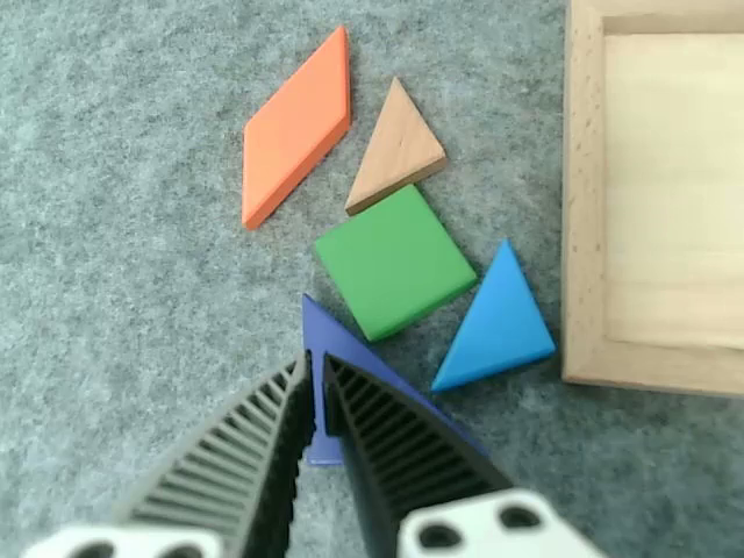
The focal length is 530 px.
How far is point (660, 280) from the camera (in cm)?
13.9
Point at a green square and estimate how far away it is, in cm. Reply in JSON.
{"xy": [396, 263], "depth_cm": 14.9}
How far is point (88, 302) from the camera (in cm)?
17.0
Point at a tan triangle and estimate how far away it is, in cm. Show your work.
Pixel: (399, 150)
Edges: (368, 144), (437, 170)
Size in the image = sqrt((437 - 368)^2 + (170 - 144)^2) = 74 px
True size ≈ 2.3 cm
Depth = focal length * true size / size in the image = 530 * 2.3 / 74 = 16.5 cm
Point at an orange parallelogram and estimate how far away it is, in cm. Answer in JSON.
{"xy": [295, 126], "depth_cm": 17.1}
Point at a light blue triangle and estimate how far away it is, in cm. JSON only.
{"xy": [499, 327], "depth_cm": 13.7}
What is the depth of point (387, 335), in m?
0.147
